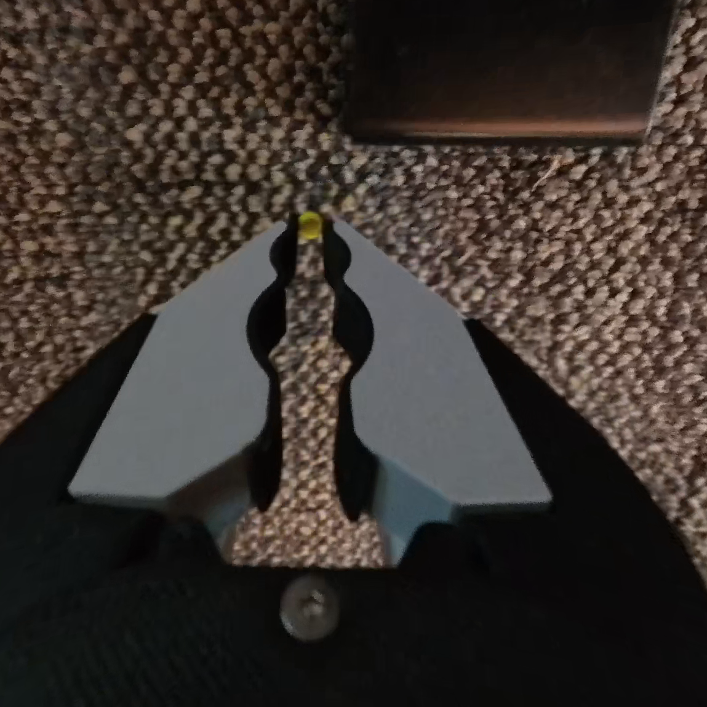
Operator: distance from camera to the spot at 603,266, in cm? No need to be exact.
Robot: 17 cm
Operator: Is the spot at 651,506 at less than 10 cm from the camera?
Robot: yes
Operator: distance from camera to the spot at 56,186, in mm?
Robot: 153 mm
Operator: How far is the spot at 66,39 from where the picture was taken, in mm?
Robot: 130 mm
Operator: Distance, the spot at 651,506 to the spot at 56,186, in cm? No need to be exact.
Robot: 18 cm
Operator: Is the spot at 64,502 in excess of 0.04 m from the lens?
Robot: yes
